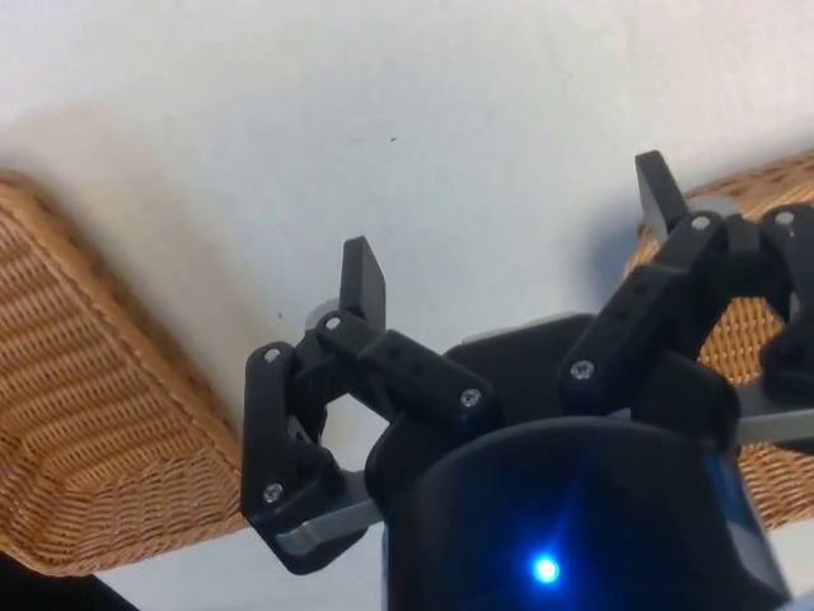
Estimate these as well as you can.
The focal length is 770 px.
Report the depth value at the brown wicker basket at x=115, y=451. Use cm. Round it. about 56 cm
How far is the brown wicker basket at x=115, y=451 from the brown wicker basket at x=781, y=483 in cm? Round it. about 49 cm
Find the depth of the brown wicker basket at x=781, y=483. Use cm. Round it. about 58 cm
